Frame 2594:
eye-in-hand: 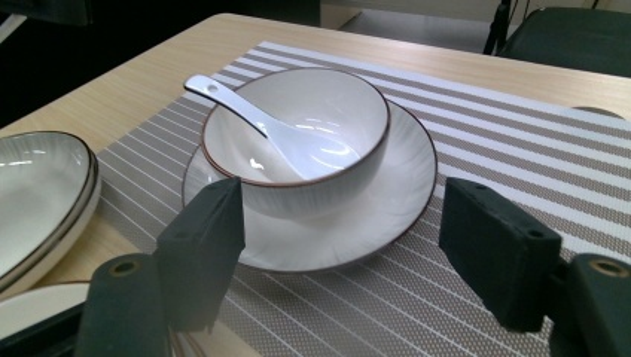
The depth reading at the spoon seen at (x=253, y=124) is 0.216 metres.
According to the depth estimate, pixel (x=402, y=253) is 0.208 metres from the camera.
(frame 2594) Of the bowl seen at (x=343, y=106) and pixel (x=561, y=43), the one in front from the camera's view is the bowl seen at (x=343, y=106).
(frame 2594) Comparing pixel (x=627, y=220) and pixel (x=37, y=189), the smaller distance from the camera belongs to pixel (x=627, y=220).
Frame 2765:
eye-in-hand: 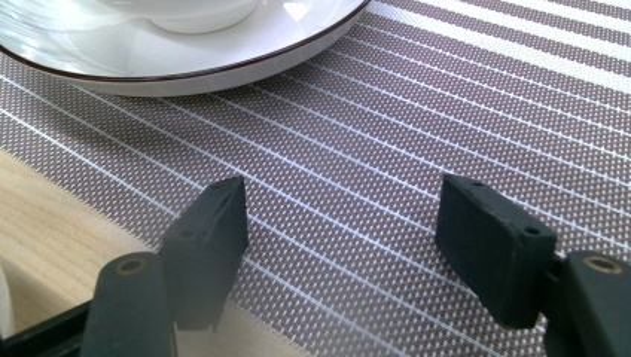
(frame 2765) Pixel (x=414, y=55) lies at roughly 0.153 metres from the camera.
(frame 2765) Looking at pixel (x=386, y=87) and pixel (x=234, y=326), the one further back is pixel (x=386, y=87).
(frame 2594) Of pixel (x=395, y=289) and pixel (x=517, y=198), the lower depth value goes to pixel (x=395, y=289).
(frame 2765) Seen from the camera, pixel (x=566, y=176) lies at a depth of 0.118 metres.
